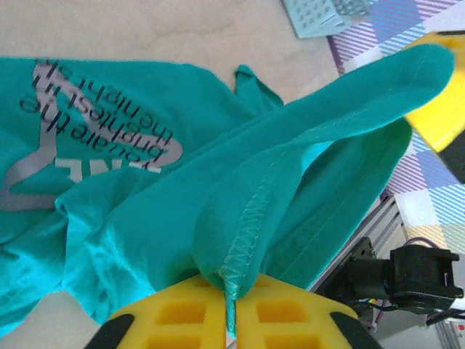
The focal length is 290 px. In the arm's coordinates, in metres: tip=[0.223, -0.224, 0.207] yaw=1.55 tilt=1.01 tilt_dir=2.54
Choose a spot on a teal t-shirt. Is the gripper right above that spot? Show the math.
Teal t-shirt: pixel (150, 176)
Going straight down, the gripper lands at: (99, 279)
Error right in the picture ≈ 0.031 m
Error up in the picture ≈ 0.079 m
Picture right, in the arm's axes = (cos(yaw), sin(yaw)) = (cos(1.55), sin(1.55)) = (0.021, 1.000)
Picture up, in the arm's axes = (-sin(yaw), cos(yaw)) = (-1.000, 0.021)
Move = error right × picture right + error up × picture up = 0.031 × (0.021, 1.000) + 0.079 × (-1.000, 0.021) = (-0.078, 0.033) m
Target = tip + move = (0.223, -0.224) + (-0.078, 0.033) = (0.145, -0.191) m
Distance to move = √((-0.078)² + 0.033²) = 0.085 m
Lined up (within 0.02 m)? 0.085 ≥ 0.02, so no
